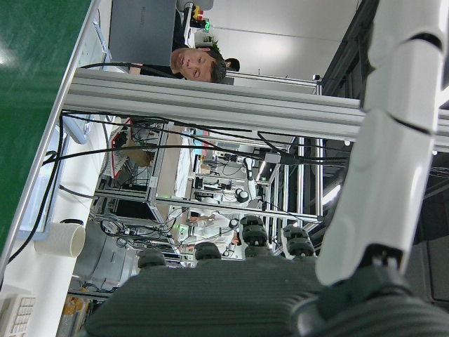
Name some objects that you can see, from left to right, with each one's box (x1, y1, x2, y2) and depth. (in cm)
- white keyboard: [0, 294, 36, 337]; 72.4 cm
- white paper roll: [34, 223, 86, 257]; 80.6 cm
- gray laptop: [109, 0, 177, 65]; 110.1 cm

